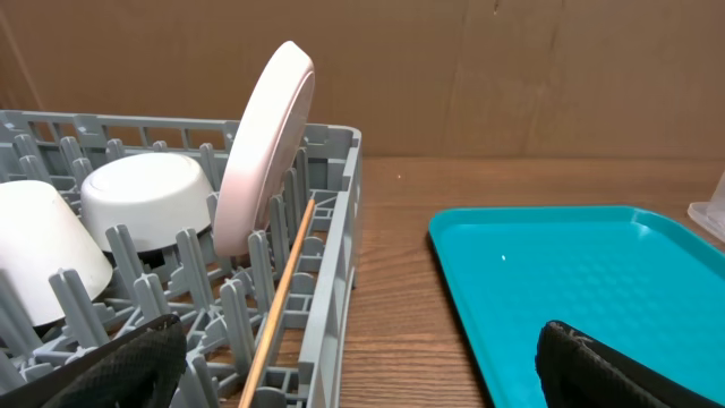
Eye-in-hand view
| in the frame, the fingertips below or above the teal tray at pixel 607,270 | below |
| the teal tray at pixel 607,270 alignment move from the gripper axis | 0.255 m to the right, 0.156 m down |
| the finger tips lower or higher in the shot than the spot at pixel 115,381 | higher |
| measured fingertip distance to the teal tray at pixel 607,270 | 0.385 m |
